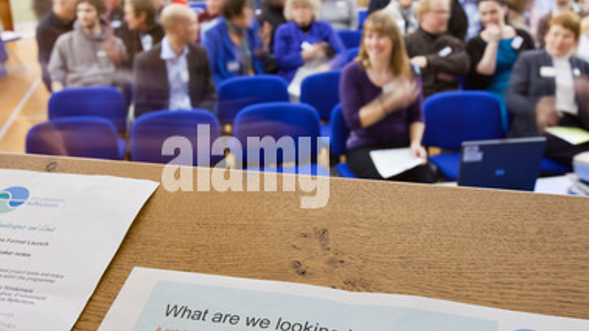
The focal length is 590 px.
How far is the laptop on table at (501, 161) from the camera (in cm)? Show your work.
Edges: (460, 158), (541, 164)
Physical size ≈ 28.5 cm
Size in pixels = √((541 - 460)² + (164 - 158)²) = 81 px
Depth = focal length × physical size / size in pixels = 590 × 28.5 / 81 = 207.6 cm
